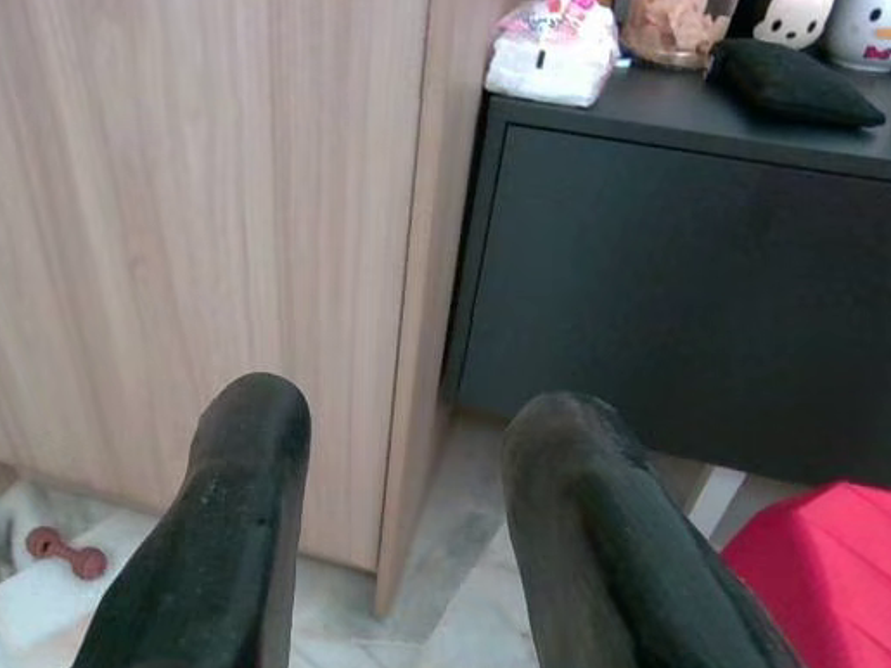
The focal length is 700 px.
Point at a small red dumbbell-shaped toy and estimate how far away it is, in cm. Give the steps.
Location: (68, 547)
Edge pixels: (28, 535), (104, 569)
Apparent size = sqrt((104 - 28)^2 + (569 - 535)^2) = 83 px
Actual size: about 10.6 cm
Distance from the camera = focal length * actual size / apparent size = 700 * 10.6 / 83 = 89.4 cm
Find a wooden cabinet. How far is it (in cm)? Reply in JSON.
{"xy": [146, 211], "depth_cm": 56.7}
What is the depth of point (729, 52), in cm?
65.6
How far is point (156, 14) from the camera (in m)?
0.463
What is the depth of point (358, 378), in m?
0.605
